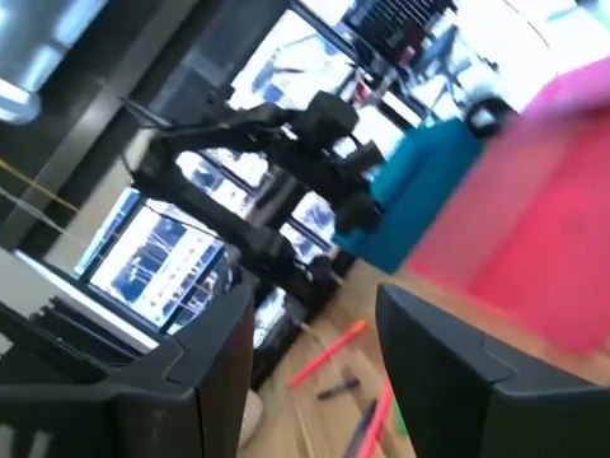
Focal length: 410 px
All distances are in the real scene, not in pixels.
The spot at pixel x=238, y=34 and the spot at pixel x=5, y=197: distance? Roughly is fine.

It comes to 2.2 metres.

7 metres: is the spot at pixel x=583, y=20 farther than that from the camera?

No.

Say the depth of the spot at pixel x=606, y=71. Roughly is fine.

0.4 metres from the camera.

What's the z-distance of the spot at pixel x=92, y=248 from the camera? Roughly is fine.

That's 3.4 metres.

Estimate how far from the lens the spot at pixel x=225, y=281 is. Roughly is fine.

Depth: 1.4 metres.

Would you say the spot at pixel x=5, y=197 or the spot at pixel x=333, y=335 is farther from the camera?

Probably the spot at pixel x=5, y=197.

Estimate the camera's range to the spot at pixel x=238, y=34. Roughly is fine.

That's 3.2 metres.

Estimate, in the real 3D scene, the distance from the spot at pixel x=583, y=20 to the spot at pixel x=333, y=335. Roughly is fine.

Estimated: 3.3 metres.

